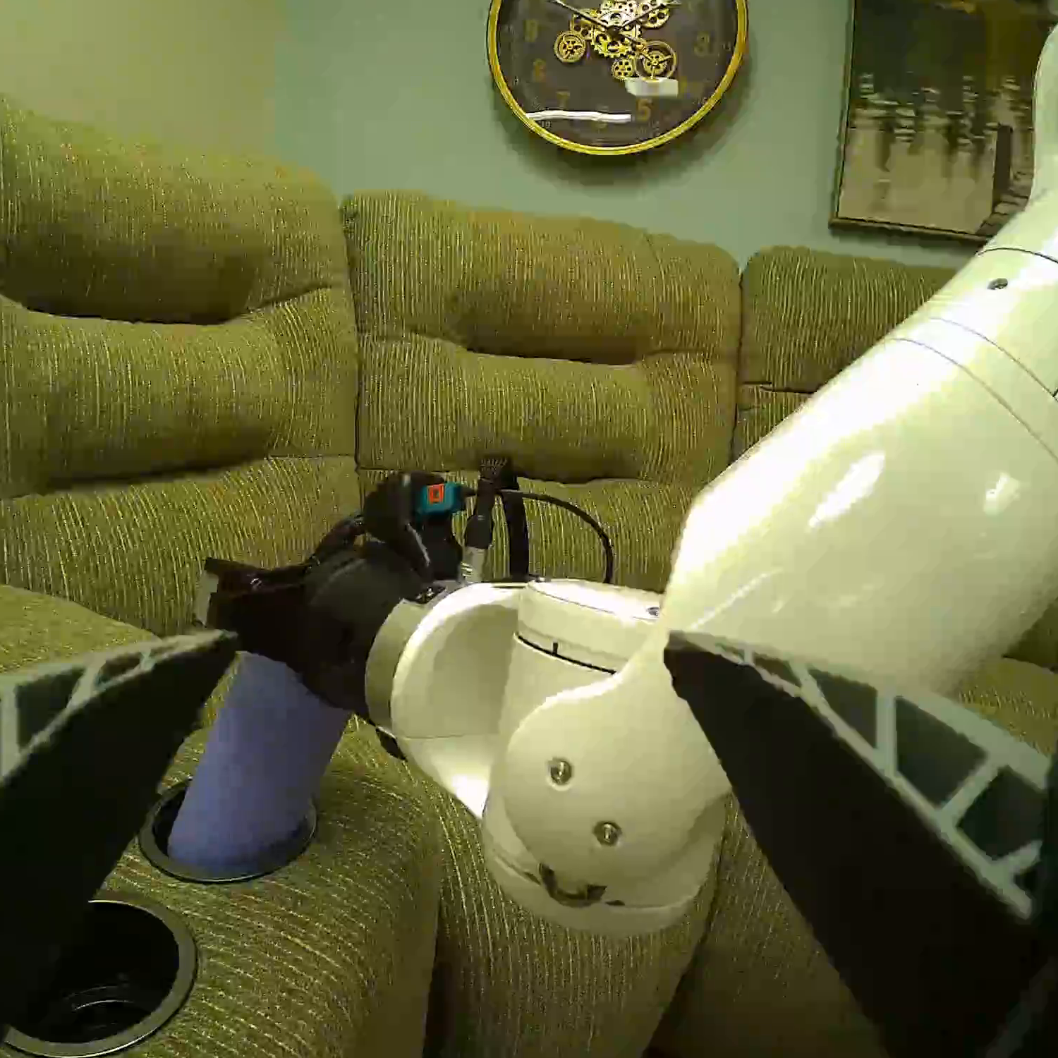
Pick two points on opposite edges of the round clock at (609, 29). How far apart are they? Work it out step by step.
Actual size ≈ 59.0 cm
Opposite edges: (488, 29), (746, 29)
Apparent size = 746 - 488 = 258 px
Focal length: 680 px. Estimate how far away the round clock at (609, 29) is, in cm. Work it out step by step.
Distance = focal length * actual size / apparent size = 680 * 59.0 / 258 = 155.5 cm
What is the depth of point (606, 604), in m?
0.199
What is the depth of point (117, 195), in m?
0.777
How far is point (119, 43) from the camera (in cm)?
127.1
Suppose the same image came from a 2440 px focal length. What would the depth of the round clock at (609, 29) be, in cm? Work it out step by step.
Distance = focal length * actual size / apparent size = 2440 * 59.0 / 258 = 558.0 cm
